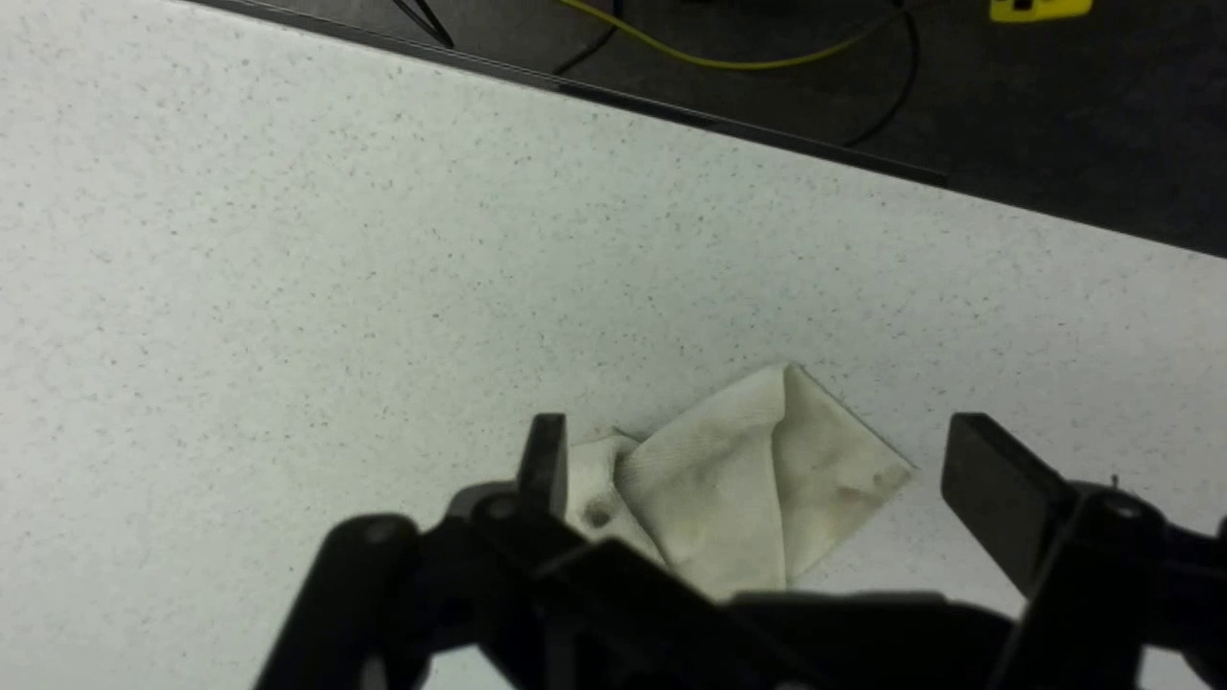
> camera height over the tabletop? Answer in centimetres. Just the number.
32.3
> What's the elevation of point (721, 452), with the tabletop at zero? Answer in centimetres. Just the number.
1.8
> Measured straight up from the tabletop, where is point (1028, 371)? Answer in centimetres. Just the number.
0.0
